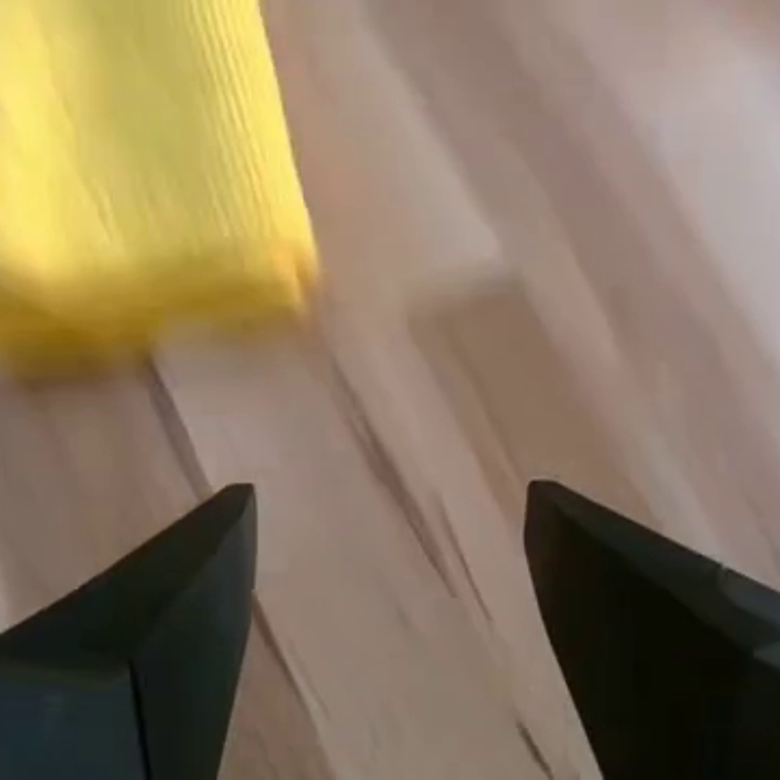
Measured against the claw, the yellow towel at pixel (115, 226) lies left.
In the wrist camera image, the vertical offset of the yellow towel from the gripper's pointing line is 3.8 cm up.
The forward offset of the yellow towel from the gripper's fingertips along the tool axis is 4.3 cm.
